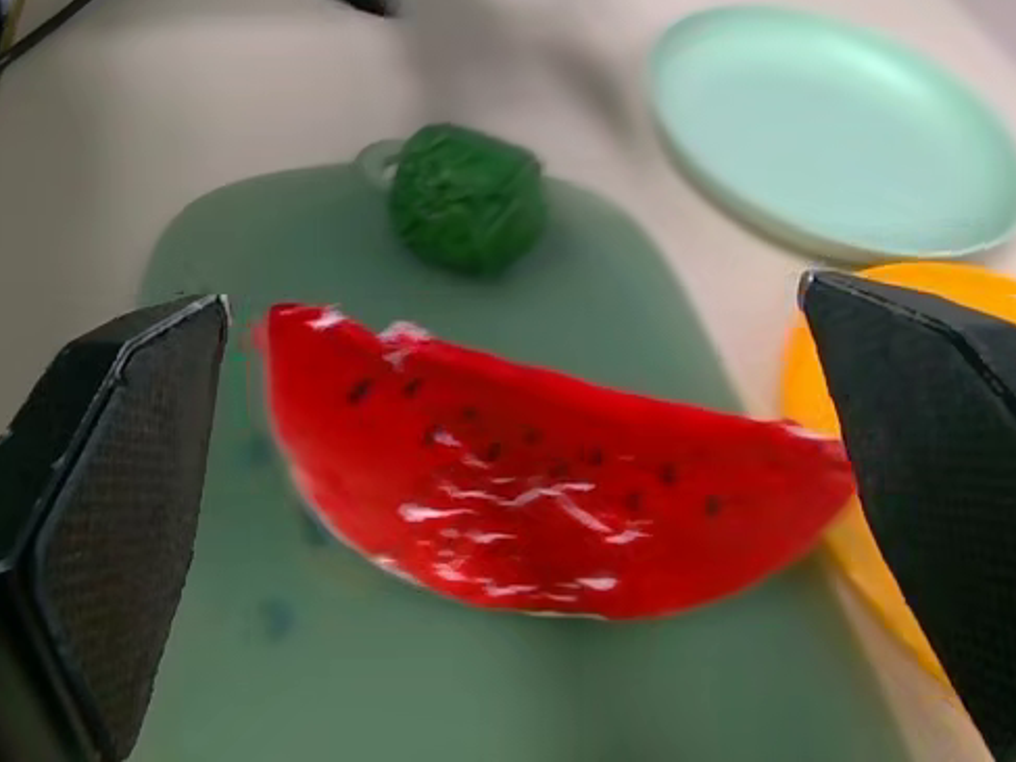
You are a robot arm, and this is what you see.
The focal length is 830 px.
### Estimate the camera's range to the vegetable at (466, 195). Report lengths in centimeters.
28.7

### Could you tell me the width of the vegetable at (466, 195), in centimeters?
5.7

